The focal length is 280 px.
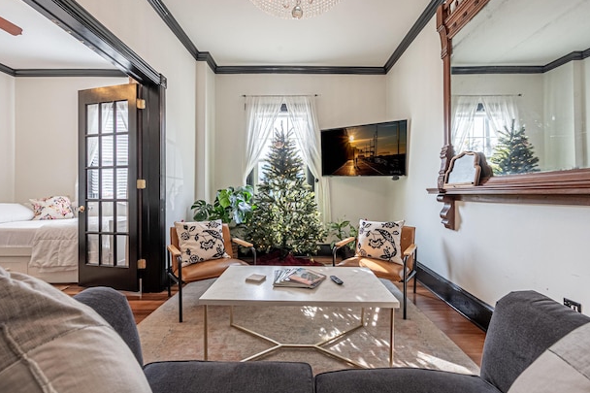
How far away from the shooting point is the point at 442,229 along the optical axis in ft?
9.64

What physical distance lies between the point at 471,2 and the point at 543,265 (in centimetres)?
211

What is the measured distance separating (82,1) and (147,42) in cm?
90

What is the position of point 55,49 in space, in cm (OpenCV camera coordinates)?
(-342, -210, 405)

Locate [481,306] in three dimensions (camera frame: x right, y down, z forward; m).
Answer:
(1.54, 0.90, 2.28)

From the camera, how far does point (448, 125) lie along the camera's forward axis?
8.74ft

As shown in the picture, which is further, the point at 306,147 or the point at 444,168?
the point at 306,147

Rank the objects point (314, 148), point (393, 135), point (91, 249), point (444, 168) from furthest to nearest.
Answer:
point (314, 148) > point (393, 135) > point (91, 249) > point (444, 168)

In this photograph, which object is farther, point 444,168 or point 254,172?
point 254,172

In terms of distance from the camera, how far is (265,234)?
3810 millimetres

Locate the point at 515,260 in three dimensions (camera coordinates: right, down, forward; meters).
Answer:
(1.58, 0.46, 1.97)

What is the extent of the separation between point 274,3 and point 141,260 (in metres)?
2.88

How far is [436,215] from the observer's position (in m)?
3.06

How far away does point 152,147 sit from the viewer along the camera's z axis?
3.11 metres

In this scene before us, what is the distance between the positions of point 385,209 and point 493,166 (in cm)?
256

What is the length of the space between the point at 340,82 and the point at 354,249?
2734 mm

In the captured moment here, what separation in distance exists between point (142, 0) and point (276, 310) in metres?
3.29

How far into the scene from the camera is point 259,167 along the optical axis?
474 centimetres

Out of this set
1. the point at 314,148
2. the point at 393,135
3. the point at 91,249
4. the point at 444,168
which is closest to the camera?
the point at 444,168

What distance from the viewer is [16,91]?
15.3 feet

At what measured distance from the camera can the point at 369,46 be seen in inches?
155

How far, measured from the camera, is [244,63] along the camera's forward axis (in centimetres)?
446
